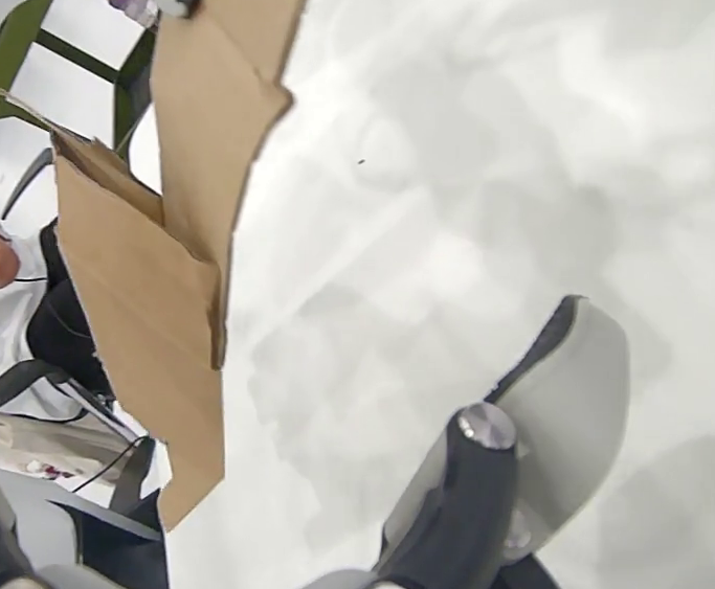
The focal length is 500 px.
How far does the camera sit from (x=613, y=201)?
23.6 cm

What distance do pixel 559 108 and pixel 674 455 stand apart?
0.159 m

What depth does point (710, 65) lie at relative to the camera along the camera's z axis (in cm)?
22.2

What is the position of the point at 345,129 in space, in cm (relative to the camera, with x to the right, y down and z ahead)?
(-0.8, -12.0, 35.8)

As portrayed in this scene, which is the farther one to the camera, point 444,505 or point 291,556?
point 291,556

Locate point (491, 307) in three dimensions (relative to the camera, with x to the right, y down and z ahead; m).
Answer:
(0.063, 0.005, 0.262)

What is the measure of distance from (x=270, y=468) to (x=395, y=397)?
0.110 metres

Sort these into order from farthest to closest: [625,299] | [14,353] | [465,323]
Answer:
[14,353] > [465,323] > [625,299]

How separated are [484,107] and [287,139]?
6.70 inches

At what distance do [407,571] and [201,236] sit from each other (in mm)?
88

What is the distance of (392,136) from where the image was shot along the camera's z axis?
0.328m

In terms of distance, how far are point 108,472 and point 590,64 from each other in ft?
3.406

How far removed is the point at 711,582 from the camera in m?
0.187

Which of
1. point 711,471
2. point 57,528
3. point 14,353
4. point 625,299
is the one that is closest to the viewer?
point 711,471

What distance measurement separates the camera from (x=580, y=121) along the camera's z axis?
25.2cm

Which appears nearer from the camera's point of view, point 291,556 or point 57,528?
point 291,556

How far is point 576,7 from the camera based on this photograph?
0.265 metres

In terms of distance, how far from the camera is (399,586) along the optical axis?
66 mm

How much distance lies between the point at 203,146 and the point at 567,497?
98mm

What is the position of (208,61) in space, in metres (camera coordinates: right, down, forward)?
(-0.032, -0.053, 0.104)

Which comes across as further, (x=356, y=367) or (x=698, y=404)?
(x=356, y=367)

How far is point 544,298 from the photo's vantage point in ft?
0.807

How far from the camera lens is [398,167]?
31.9 cm
